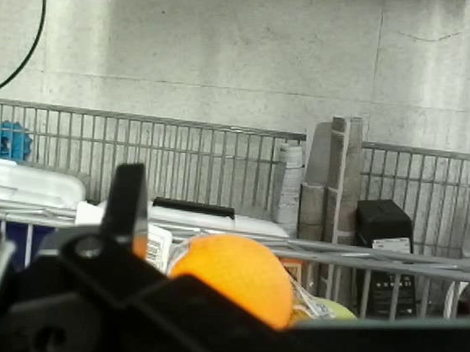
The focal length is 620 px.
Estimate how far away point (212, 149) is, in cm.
109.8
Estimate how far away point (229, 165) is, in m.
1.100
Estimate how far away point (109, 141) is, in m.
1.103
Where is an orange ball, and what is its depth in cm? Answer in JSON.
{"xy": [228, 261], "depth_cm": 37.6}
